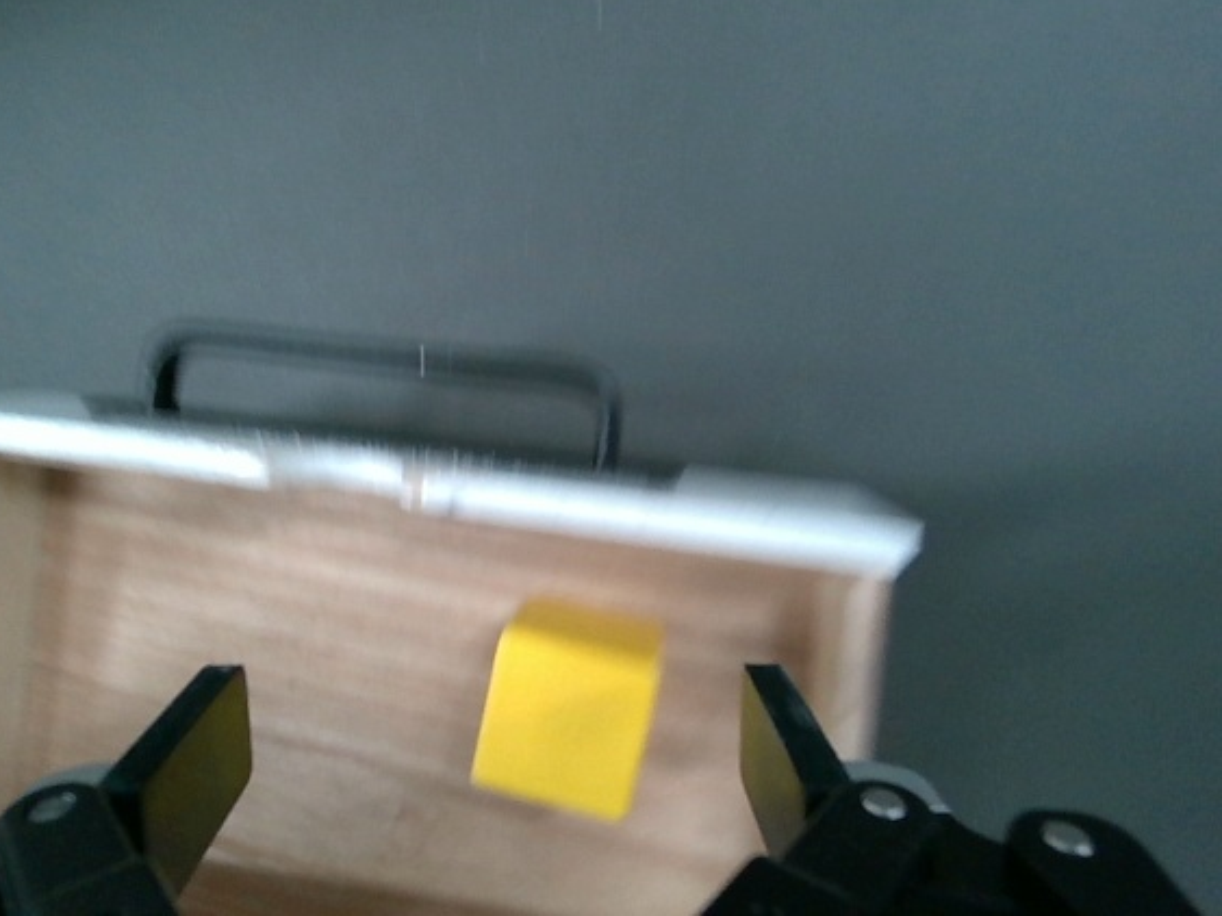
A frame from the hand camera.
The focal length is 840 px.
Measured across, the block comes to 5 cm.
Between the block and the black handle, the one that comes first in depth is the block.
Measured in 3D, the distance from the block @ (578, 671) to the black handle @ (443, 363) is 18 cm.
